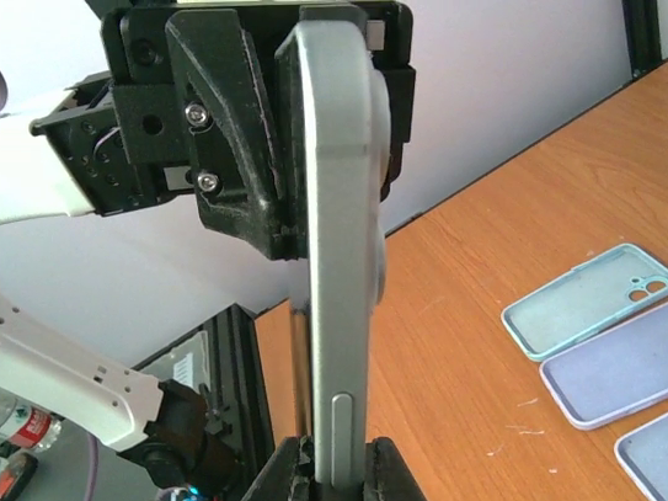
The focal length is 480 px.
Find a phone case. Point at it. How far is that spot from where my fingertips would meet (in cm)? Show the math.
Where the fingertips would meet: at (342, 457), depth: about 9.6 cm
Phone case: at (604, 289), depth: about 47.6 cm
Ahead = object depth - fingertip depth = 47.6 - 9.6 = 38.0 cm
Right of the fingertips: about 26.6 cm
Down from the fingertips: about -3.6 cm
Distance = sqrt(ahead^2 + right^2 + down^2) = sqrt(38.0^2 + 26.6^2 + (-3.6)^2) = 46.5 cm
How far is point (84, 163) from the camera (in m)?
0.250
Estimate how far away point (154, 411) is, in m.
0.463
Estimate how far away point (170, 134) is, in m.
0.164
